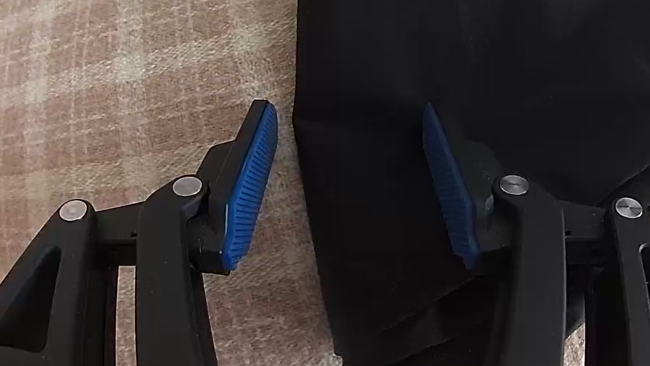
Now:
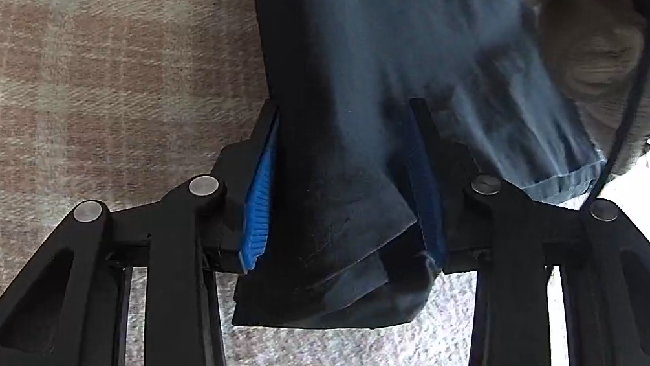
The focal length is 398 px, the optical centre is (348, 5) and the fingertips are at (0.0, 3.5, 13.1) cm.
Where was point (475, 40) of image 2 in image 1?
out of view
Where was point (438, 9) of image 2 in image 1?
out of view
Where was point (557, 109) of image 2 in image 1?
out of view
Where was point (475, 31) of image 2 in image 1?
out of view
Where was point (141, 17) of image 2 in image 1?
[211, 57]
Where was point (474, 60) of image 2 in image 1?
out of view
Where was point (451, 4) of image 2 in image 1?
out of view
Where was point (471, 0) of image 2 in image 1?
out of view
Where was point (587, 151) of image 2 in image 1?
out of view
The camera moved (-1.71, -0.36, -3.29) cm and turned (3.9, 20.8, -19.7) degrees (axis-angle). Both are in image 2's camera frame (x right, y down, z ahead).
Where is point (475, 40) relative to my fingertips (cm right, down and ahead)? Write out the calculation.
In image 1: out of view, so can't triangulate
Estimated depth ≈ 23.9 cm
Right of the camera ≈ 7.9 cm
Down from the camera ≈ 2.2 cm
Offset = (right, down, depth) - fingertips = (7.9, 2.2, 23.9) - (0.0, 3.5, 13.1) = (7.9, -1.3, 10.8) cm
Would closing now pinch that exact spot? no
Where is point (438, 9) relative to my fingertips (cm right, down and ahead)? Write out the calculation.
In image 1: out of view, so can't triangulate
Estimated depth ≈ 23.3 cm
Right of the camera = (x - centre x) × depth / focal length = (438 - 348) × 23.3 / 398 = 5.3 cm
Down from the camera = (y - centre y) × depth / focal length = (9 - 5) × 23.3 / 398 = 0.2 cm
Offset = (right, down, depth) - fingertips = (5.3, 0.2, 23.3) - (0.0, 3.5, 13.1) = (5.3, -3.3, 10.2) cm
Would closing now pinch that exact spot? no
